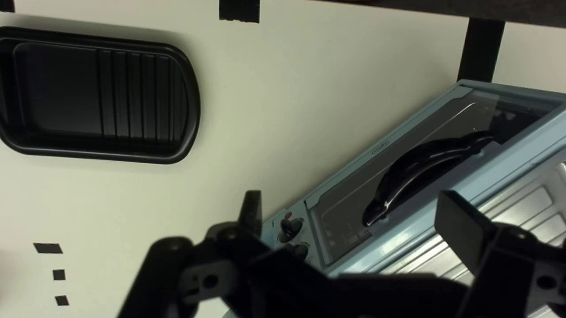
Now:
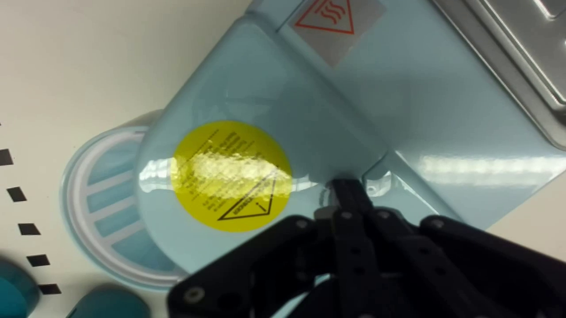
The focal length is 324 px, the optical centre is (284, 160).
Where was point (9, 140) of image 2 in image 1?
[66, 264]
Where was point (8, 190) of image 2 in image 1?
[55, 297]
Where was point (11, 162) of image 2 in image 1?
[64, 279]
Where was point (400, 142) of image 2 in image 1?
out of view
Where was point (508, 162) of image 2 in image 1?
out of view
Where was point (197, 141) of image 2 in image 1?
out of view
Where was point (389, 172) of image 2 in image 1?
out of view
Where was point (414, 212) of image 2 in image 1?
out of view
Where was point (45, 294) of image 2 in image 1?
out of view
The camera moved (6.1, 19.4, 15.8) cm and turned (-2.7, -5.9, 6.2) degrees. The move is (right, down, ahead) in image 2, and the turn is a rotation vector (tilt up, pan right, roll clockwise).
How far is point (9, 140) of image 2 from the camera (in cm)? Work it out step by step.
In image 1: (66, 264)
Lens distortion: small
With the camera's turn undone = (66, 264) rotated by (2.7, 5.9, -6.2) degrees = (125, 261)
Disparity in y = 261 - 140 = 121 px
Pixels from centre = 261 - 160 = 101 px
Depth = (focal length * move down - pixels from centre * move ahead) / disparity = (324 * 19.4 - 101 * 15.8) / 121 = (6285.6 - 1595.8) / 121 = 4689.8 / 121 = 38.8 cm
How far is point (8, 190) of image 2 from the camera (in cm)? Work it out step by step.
In image 1: (55, 297)
Lens distortion: small
With the camera's turn undone = (55, 297) rotated by (2.7, 5.9, -6.2) degrees = (119, 292)
Disparity in x = 119 - 8 = 111 px
Pixels from centre = 119 - 284 = -165 px
Depth = (focal length * move right - pixels from centre * move ahead) / disparity = (324 * 6.1 - (-165) * 15.8) / 111 = (1976.4 - (-2607)) / 111 = 4583.4 / 111 = 41.3 cm
